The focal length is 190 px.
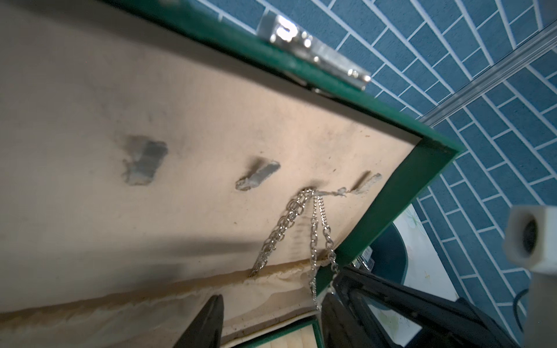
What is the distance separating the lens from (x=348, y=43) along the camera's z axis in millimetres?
385

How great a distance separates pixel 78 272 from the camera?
0.08 m

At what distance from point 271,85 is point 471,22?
0.59 metres

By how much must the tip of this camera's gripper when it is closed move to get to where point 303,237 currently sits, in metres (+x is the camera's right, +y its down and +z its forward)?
(0.022, -0.017, 0.041)

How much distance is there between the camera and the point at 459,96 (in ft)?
1.79

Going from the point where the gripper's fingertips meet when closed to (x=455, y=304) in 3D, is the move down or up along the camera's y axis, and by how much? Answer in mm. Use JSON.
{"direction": "down", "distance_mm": 19}

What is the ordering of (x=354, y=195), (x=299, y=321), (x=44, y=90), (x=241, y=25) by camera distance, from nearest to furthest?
(x=44, y=90), (x=354, y=195), (x=299, y=321), (x=241, y=25)

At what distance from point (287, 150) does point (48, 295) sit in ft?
0.38

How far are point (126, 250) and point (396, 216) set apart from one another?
160 millimetres

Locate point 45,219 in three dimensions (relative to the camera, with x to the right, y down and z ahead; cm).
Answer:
(-7.5, 1.0, 6.4)

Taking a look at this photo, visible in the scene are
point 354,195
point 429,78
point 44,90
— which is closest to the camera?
point 44,90

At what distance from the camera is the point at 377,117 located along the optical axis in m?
0.09

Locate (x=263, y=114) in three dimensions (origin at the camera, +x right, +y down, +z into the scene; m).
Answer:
(-0.003, -0.024, 0.070)

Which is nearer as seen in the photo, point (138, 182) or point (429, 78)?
point (138, 182)

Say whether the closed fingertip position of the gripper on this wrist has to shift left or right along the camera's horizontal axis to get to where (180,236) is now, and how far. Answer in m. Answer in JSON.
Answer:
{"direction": "left", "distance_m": 0.043}

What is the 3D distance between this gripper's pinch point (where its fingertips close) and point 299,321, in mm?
115

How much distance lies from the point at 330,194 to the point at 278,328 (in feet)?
0.40

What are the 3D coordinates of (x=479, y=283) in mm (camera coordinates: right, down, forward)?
(523, 226, 488)

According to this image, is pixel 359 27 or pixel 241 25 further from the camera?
pixel 359 27

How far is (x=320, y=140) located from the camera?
8.9 centimetres

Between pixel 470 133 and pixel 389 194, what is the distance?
631 millimetres

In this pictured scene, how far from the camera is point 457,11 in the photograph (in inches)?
14.59

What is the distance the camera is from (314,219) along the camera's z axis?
0.413ft

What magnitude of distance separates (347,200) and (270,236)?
0.06m

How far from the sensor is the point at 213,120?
6.5 centimetres

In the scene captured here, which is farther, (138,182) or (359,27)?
(359,27)

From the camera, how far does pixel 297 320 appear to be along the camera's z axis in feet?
0.60
